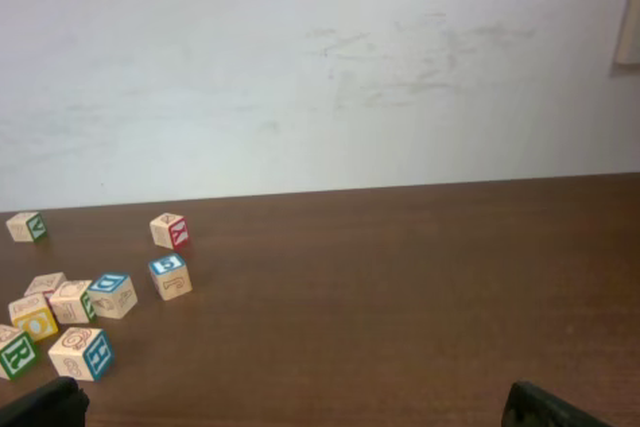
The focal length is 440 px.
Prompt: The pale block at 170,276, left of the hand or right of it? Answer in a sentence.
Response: To reach the pale block at 170,276, the hand has to go left.

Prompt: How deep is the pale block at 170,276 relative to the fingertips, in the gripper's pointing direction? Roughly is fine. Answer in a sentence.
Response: Projected onto the approach axis, the distance from the fingertips to the pale block at 170,276 comes to 12 in.

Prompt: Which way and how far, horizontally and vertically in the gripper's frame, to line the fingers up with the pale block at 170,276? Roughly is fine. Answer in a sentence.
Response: The sideways and vertical offset from the gripper's axis to the pale block at 170,276 is 5 in left and 5 in down.

